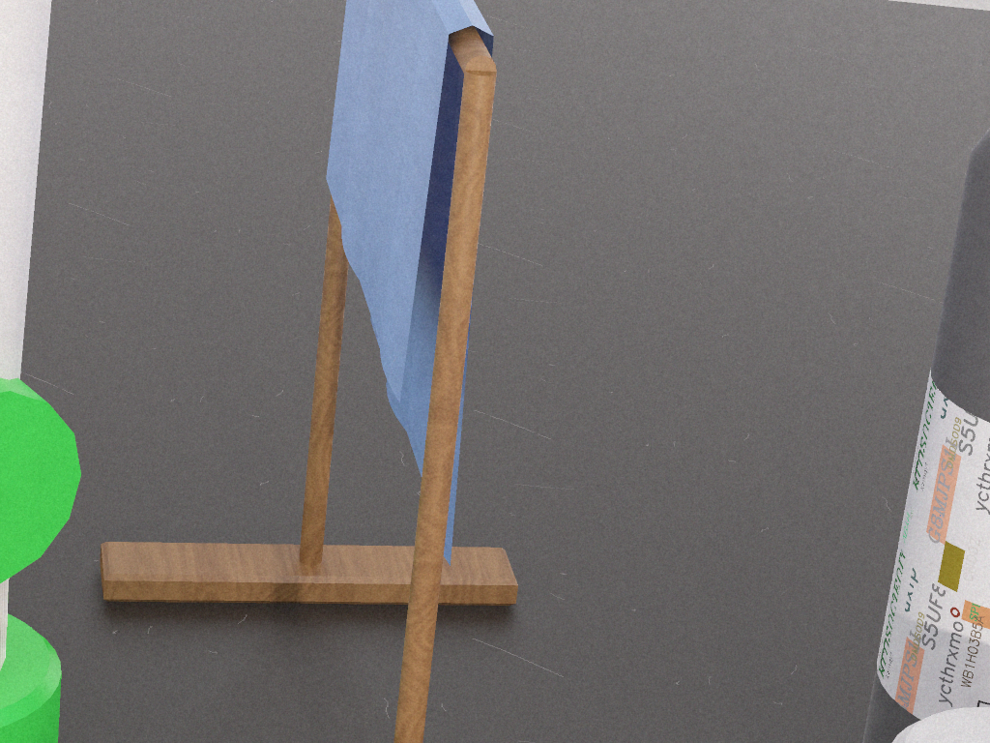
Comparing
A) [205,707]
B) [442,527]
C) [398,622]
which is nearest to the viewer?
[442,527]

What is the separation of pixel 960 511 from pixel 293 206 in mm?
617

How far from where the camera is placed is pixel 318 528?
107.9 centimetres

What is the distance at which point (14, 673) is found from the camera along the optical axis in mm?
942

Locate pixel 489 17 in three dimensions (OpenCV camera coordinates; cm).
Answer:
(-0.3, -23.2, 184.0)

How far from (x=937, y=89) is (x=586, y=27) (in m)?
0.232

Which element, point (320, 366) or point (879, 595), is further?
point (879, 595)

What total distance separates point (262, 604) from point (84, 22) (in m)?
0.745

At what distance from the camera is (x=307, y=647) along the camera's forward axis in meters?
1.050

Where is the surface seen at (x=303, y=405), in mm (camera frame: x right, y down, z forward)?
(-85, 15, 1249)

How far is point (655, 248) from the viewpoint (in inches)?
58.25

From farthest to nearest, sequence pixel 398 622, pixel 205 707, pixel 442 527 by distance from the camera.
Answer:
1. pixel 398 622
2. pixel 205 707
3. pixel 442 527

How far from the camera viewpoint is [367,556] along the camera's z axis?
1097 millimetres

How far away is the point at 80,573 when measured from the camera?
1.085m

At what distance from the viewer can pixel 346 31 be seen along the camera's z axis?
0.976 meters

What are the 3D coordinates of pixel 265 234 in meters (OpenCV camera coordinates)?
(-0.118, -0.070, 1.437)

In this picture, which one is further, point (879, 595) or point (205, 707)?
point (879, 595)

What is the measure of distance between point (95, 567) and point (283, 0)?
802 millimetres

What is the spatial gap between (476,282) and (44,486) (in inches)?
20.92

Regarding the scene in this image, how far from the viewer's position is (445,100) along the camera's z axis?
34.30 inches

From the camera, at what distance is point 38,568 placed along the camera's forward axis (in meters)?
1.085

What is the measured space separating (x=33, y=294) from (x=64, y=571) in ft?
0.912

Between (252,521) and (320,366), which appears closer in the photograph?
(320,366)
